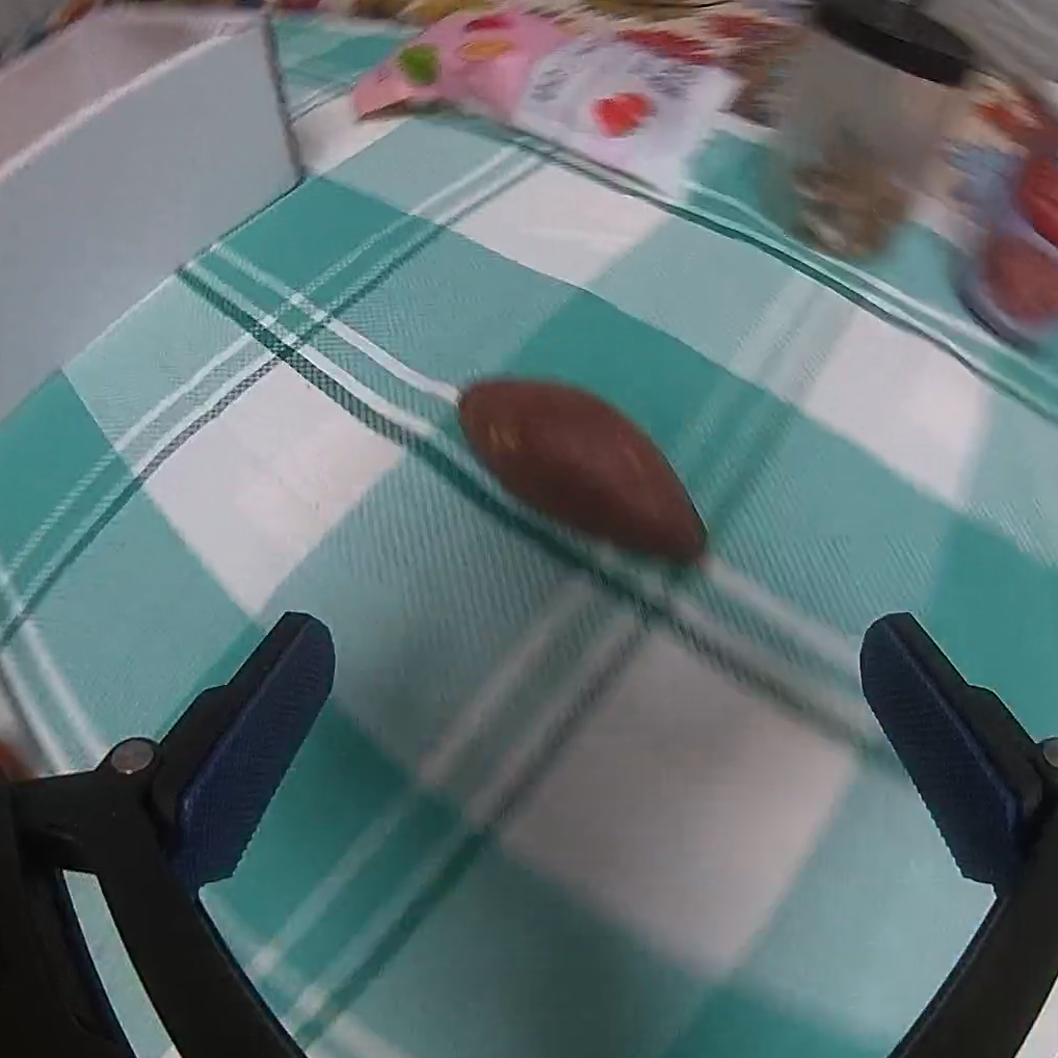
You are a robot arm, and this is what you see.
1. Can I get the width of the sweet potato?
About 3.7 cm
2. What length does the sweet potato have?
About 8.3 cm
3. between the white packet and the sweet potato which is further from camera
The white packet
